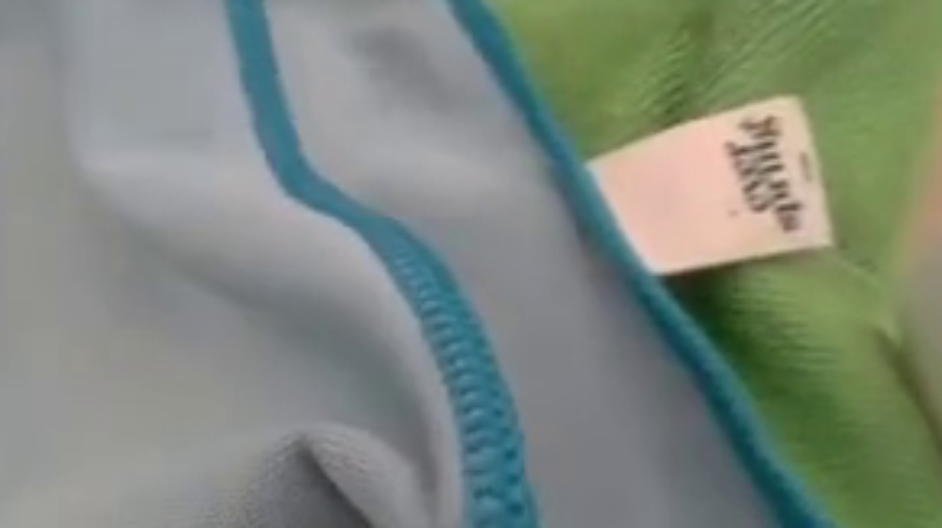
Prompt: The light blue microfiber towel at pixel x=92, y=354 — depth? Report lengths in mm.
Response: That's 171 millimeters.

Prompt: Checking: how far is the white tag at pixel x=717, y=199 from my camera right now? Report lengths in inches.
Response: Somewhere near 6.0 inches.

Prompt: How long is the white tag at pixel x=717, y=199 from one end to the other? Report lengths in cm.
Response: Roughly 3.1 centimeters.

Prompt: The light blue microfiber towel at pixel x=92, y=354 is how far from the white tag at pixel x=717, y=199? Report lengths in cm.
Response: Roughly 10.0 centimeters.

